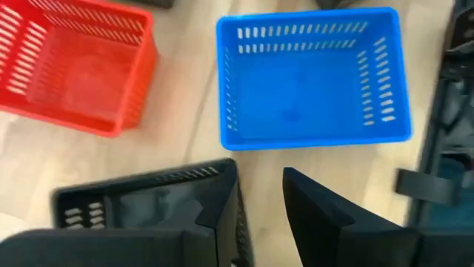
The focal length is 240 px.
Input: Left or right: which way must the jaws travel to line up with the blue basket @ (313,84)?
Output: right
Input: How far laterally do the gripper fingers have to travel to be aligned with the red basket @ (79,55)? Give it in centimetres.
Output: 18.4cm left
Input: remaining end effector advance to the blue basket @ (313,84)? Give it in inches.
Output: 6.3in
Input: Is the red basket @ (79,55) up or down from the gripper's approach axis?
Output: up
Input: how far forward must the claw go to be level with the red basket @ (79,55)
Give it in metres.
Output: 0.175m
